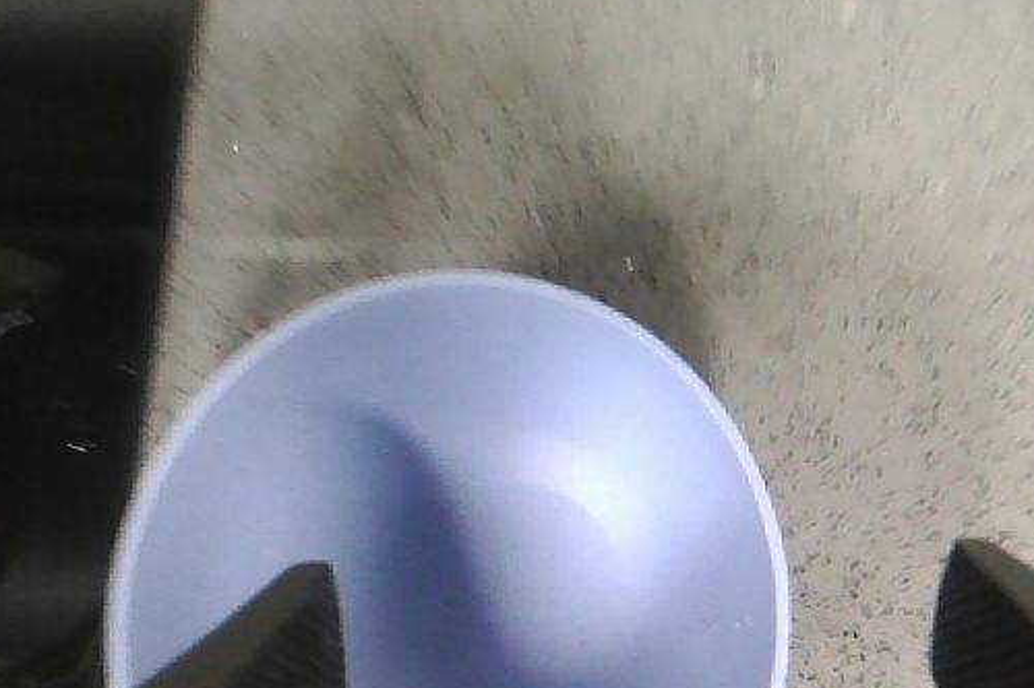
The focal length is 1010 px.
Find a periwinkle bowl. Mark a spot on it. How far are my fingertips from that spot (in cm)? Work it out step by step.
Where the fingertips would meet: pixel (650, 625), depth ≈ 11.7 cm
Periwinkle bowl: pixel (451, 556), depth ≈ 28.1 cm
Ahead = object depth - fingertip depth = 28.1 - 11.7 = 16.4 cm
Right of the fingertips ≈ -5.4 cm
Down from the fingertips ≈ 2.5 cm
Distance = √(ahead² + right² + down²) = √(16.4² + (-5.4)² + 2.5²) = 17.4 cm
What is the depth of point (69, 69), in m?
0.332
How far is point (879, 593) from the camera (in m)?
0.279
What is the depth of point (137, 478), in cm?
30.2
